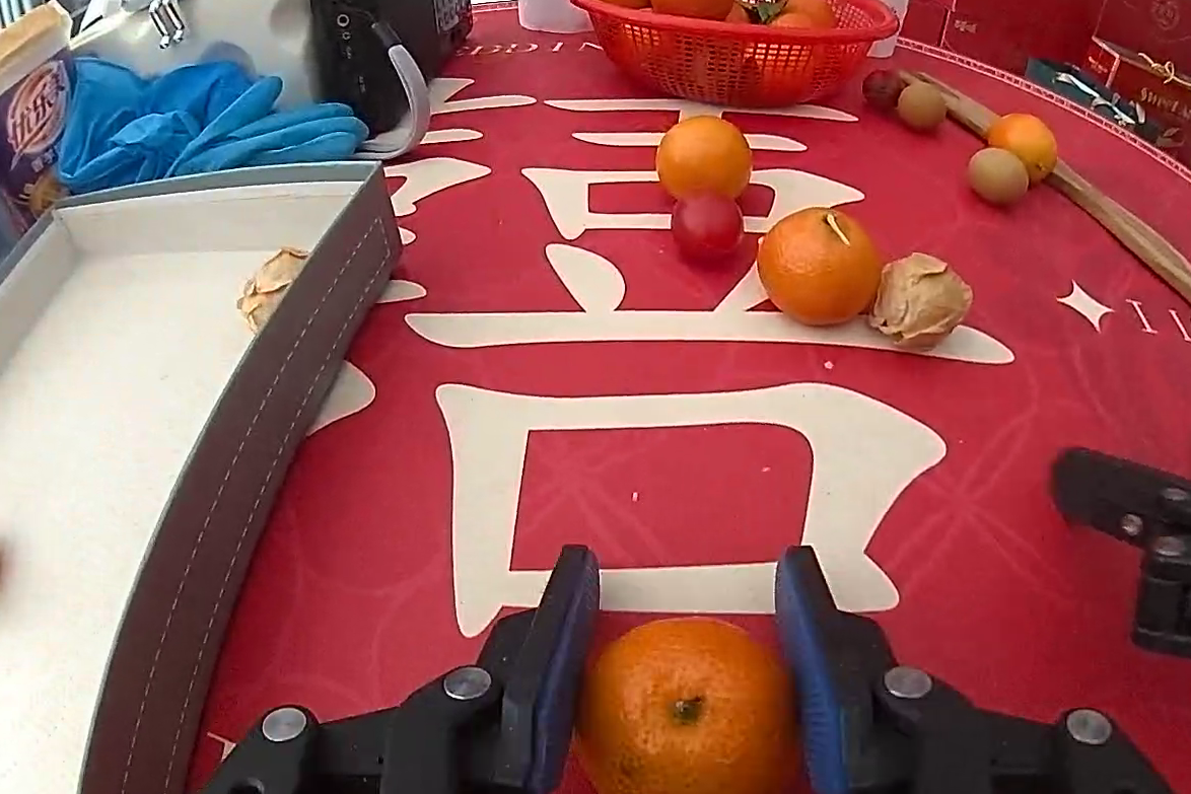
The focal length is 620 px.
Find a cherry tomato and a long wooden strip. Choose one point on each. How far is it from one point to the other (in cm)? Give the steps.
Cherry tomato: at (706, 225), depth ≈ 18.4 cm
Long wooden strip: at (1158, 266), depth ≈ 21.9 cm
Difference across the image ≈ 20.9 cm
Depth difference = 21.9 − 18.4 = 3.5 cm
Total distance = √(difference across the image² + depth difference²) = √(20.9² + 3.5²) = 21.2 cm
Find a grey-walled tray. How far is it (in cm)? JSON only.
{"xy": [224, 448], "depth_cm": 10.6}
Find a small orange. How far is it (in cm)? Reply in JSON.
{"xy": [1023, 146], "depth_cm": 23.7}
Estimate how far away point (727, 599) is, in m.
0.13
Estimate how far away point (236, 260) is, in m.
0.18
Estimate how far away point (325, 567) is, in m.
0.12
